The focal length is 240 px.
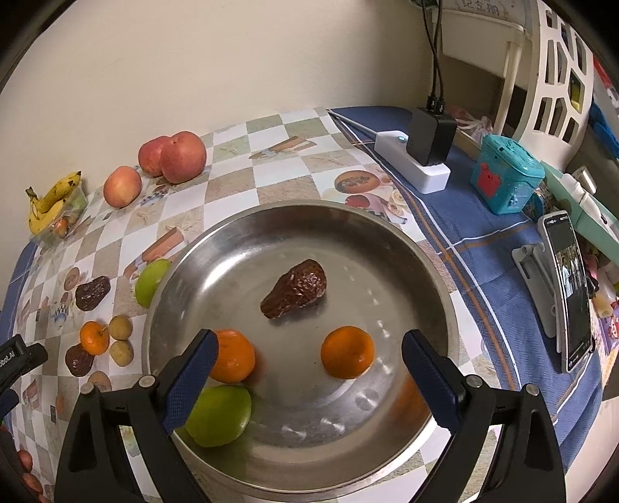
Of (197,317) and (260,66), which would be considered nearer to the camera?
(197,317)

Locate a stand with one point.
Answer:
(536, 289)

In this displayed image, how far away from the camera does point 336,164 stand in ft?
0.899

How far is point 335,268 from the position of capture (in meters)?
0.206

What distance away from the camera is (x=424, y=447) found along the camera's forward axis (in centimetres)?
11.9

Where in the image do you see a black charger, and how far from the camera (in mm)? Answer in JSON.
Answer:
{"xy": [425, 142], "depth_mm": 219}

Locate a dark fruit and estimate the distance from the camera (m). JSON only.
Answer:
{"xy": [295, 288], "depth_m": 0.167}

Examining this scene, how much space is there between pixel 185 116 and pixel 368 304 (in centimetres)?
46.2

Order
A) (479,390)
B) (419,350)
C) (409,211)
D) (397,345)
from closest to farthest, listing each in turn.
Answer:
(479,390) < (419,350) < (397,345) < (409,211)

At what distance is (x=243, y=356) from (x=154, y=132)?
47.2cm

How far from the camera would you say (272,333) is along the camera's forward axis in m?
0.180

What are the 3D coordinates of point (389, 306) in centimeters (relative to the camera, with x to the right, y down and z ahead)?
(6.5, 3.2, 18.1)

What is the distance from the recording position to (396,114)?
0.400 metres

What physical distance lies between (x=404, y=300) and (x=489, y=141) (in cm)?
23.2

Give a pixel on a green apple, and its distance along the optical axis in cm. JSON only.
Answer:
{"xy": [218, 415], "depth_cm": 11.7}

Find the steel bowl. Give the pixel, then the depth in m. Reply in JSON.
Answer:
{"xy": [433, 271], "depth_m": 0.161}

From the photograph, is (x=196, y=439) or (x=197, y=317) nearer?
(x=196, y=439)

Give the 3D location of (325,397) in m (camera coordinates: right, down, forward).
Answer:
(0.012, 0.093, 0.150)

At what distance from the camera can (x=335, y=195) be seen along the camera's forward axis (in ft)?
0.806

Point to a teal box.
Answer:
(505, 178)

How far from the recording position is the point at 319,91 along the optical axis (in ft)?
1.258

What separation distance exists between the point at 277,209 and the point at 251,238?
3.6 cm

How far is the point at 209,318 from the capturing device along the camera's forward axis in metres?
0.188
